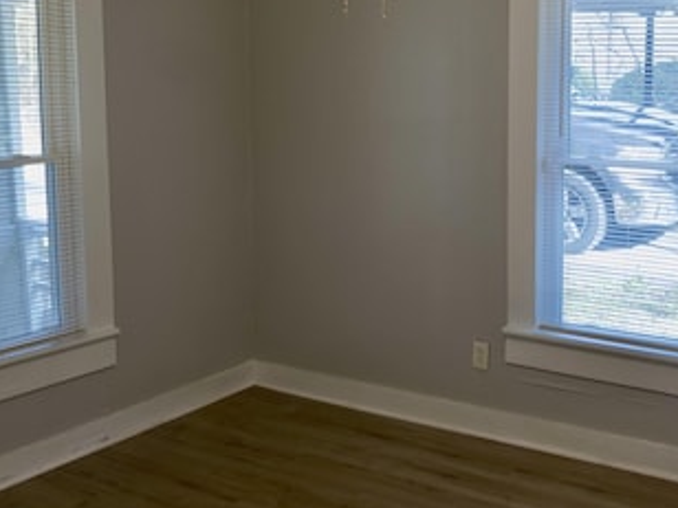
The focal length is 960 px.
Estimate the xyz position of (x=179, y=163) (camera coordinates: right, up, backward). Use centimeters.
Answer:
(-70, 40, -433)

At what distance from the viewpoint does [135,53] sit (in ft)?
13.3

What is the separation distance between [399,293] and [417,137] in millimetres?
711

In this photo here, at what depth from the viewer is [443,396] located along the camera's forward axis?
4.24 meters

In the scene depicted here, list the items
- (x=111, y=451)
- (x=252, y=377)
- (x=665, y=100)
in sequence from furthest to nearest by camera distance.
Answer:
(x=252, y=377) → (x=111, y=451) → (x=665, y=100)

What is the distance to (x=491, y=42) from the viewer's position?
380 centimetres

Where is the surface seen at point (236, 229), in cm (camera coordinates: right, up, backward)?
(-48, 12, -467)

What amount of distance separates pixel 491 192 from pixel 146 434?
1805 millimetres

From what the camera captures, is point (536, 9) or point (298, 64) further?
point (298, 64)

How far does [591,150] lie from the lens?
11.9ft

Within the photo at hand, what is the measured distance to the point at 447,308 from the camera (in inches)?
163

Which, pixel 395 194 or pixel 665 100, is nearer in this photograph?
pixel 665 100

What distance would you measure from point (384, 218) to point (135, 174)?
3.53 feet

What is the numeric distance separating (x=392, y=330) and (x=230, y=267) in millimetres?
873

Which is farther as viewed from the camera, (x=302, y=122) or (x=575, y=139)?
(x=302, y=122)

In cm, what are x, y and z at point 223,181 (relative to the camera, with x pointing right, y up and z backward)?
(-53, 34, -457)

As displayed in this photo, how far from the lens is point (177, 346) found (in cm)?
446

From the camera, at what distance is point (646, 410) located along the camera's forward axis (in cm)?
366

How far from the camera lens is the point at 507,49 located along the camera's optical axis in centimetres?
376

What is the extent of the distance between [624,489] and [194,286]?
211 centimetres

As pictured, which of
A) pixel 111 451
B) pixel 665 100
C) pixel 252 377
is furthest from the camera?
pixel 252 377

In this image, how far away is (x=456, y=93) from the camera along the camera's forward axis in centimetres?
395

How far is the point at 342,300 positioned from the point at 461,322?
0.64 m
